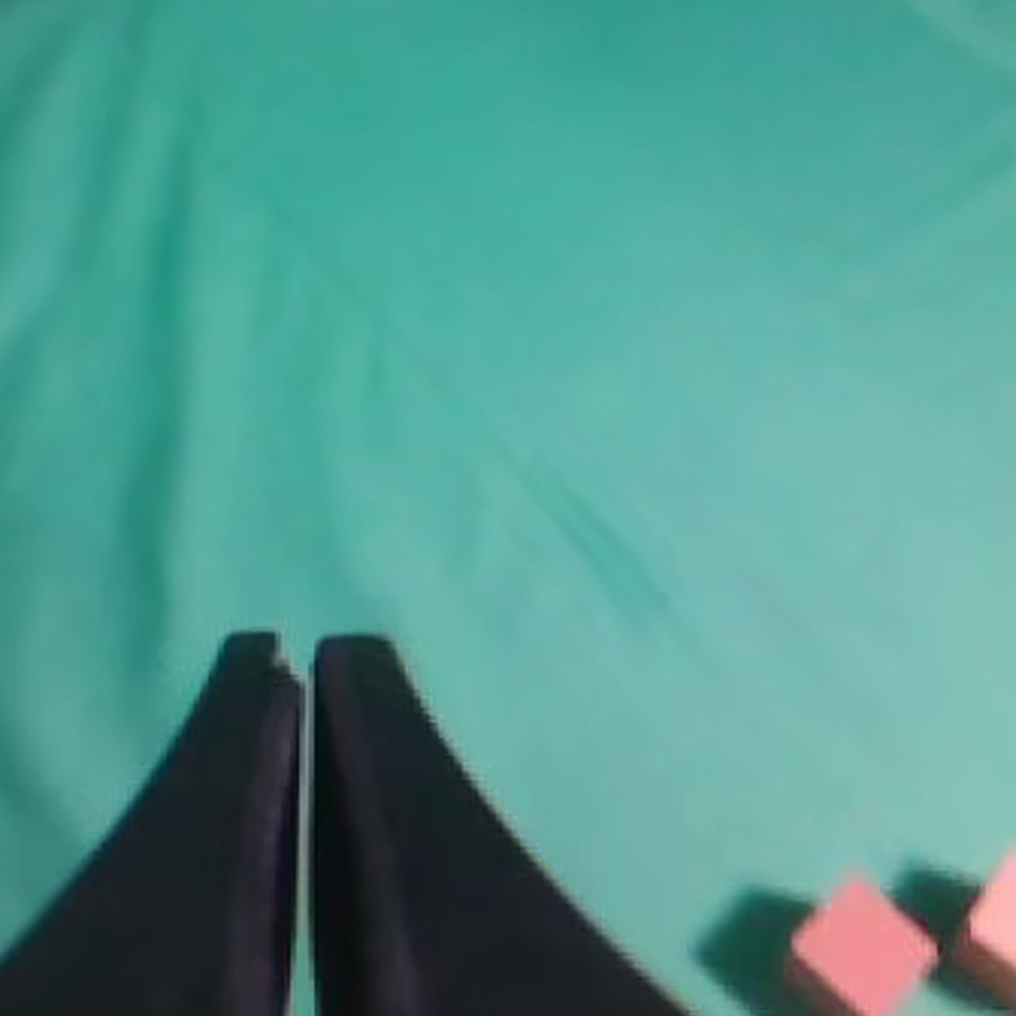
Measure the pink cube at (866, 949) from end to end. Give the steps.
Physical size ≈ 3.8 cm
Edge pixels: (814, 1003), (903, 913)
Size in the image = √((903 − 814)² + (1003 − 913)²) = 127 px
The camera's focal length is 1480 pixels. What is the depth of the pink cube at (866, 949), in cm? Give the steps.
Distance = focal length × physical size ÷ size in the image = 1480 × 3.8 ÷ 127 = 44.3 cm
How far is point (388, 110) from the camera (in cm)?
72.2
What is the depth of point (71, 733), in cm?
53.2
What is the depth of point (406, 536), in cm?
56.9
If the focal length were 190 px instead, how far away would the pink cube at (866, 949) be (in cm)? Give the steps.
Distance = focal length × physical size ÷ size in the image = 190 × 3.8 ÷ 127 = 5.7 cm
